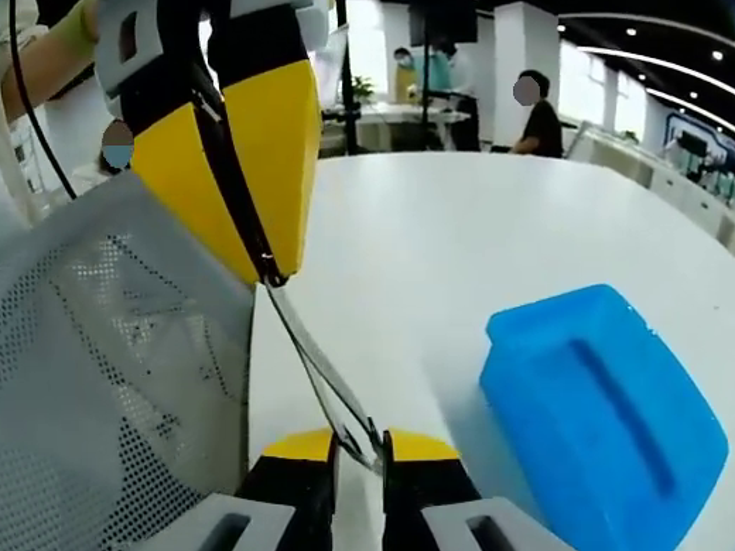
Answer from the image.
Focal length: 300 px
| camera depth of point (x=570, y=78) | 3.198 metres |
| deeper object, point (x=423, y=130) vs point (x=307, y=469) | point (x=423, y=130) |
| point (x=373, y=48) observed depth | 3.225 metres |
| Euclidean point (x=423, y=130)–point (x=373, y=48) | 2.614 metres |
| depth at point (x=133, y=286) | 0.154 metres |
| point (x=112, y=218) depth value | 0.147 metres |
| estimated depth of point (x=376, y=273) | 0.280 metres |
